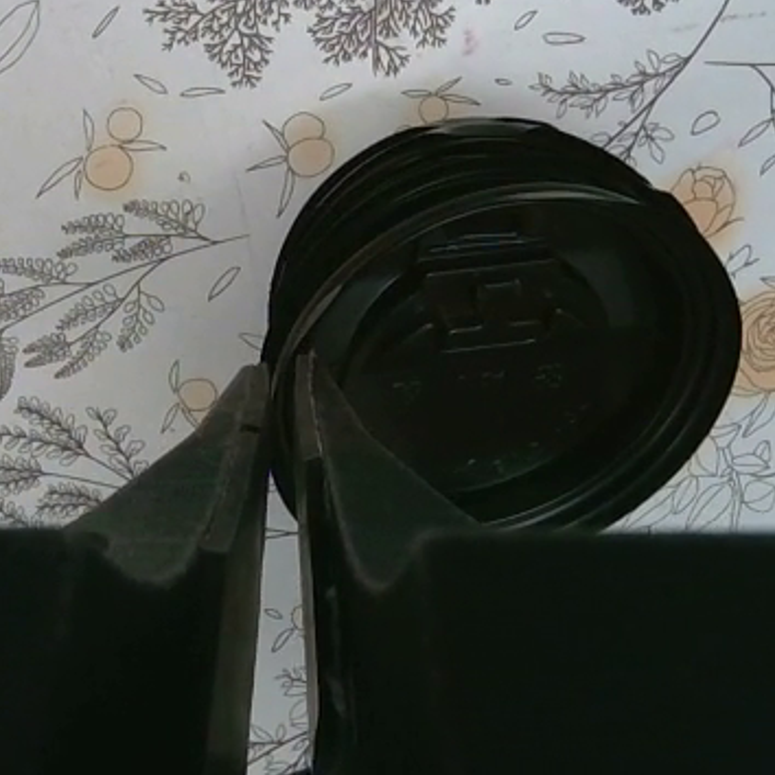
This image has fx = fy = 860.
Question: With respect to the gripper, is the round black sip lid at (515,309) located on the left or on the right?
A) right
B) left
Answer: A

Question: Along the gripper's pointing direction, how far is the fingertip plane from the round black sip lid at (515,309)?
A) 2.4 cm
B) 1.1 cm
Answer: A

